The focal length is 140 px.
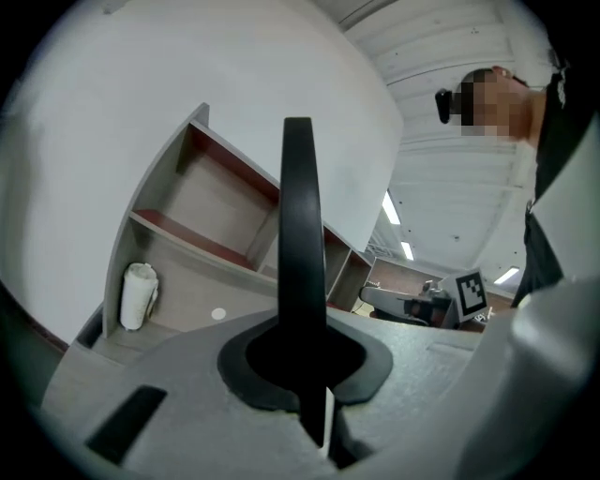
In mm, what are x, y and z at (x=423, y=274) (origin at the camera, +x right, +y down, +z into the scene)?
(4574, 1345, 4228)

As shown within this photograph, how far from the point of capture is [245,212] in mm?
416

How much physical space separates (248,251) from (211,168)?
273 mm

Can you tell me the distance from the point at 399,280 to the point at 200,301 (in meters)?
6.068

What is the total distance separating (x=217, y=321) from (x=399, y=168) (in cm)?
266.0

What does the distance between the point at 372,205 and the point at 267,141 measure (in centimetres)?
71.9

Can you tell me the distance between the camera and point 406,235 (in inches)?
132.97

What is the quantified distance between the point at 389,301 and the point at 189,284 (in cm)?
50.1

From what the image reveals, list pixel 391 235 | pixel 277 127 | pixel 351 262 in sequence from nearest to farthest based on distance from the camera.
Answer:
pixel 277 127 → pixel 351 262 → pixel 391 235

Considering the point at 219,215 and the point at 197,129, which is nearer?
the point at 197,129

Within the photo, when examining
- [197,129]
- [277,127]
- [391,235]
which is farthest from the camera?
[391,235]

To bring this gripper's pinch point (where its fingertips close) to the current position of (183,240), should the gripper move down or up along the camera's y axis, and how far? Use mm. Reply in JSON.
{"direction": "up", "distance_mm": 49}

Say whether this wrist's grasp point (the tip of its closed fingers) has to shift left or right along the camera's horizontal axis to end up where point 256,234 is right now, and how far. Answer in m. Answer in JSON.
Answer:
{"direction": "left", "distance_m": 0.152}

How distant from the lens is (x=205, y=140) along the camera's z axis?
23.9 centimetres

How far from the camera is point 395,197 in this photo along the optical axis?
7.901 ft

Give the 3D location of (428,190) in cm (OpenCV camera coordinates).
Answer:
(208.8, -77.6, 177.3)

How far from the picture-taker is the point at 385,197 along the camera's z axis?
1.873 m

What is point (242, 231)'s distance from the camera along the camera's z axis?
1.384ft

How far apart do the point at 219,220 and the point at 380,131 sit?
112.7 centimetres

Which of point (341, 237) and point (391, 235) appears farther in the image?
point (391, 235)

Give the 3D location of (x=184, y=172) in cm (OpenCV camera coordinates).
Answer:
(-31.3, -17.6, 29.7)

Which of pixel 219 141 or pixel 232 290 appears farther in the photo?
pixel 232 290

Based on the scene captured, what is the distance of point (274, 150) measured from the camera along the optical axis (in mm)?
424

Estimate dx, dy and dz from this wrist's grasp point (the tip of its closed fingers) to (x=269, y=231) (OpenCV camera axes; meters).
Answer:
(-0.095, -0.074, 0.278)

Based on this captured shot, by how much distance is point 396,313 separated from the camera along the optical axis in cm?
16.1

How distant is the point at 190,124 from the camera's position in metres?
0.192

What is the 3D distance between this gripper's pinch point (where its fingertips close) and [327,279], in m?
0.461
